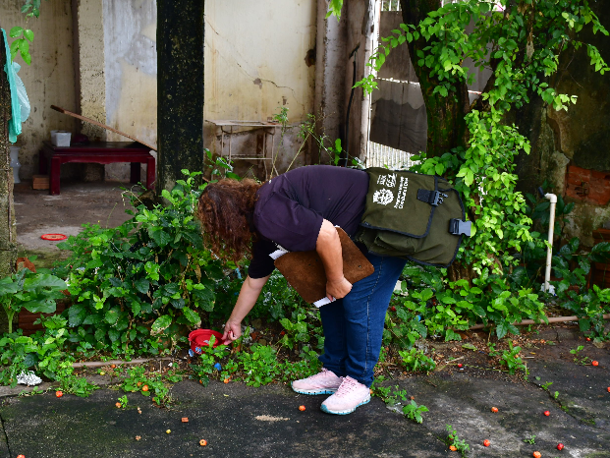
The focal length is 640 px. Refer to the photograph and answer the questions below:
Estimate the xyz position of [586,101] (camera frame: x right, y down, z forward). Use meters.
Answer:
(2.22, -1.00, 5.10)

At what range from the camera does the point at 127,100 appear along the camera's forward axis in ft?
30.6

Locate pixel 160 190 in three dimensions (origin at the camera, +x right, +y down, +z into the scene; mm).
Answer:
(-1035, -278, 4588)

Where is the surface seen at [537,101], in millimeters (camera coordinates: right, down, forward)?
(1981, -1083, 5491)

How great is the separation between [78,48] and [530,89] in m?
6.39

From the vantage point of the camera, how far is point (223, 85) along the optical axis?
965 centimetres

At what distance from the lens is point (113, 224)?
7106mm

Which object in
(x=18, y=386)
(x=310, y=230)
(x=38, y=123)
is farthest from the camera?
(x=38, y=123)

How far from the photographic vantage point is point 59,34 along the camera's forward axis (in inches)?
364

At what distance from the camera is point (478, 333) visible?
178 inches

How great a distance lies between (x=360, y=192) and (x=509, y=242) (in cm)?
183

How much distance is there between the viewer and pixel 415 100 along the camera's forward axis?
26.5 ft

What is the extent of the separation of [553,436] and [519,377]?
0.70 m

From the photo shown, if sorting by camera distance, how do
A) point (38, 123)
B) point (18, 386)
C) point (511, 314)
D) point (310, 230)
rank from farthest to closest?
point (38, 123), point (511, 314), point (18, 386), point (310, 230)

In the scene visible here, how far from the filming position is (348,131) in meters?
9.74

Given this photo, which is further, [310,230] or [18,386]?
[18,386]

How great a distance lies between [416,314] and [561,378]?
97 centimetres

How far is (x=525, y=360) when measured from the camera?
13.8ft

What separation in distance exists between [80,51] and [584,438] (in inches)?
319

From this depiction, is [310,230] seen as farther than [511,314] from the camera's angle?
No

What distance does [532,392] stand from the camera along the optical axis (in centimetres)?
376

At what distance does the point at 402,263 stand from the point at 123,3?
7.32m

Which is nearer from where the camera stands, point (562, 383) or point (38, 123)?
point (562, 383)
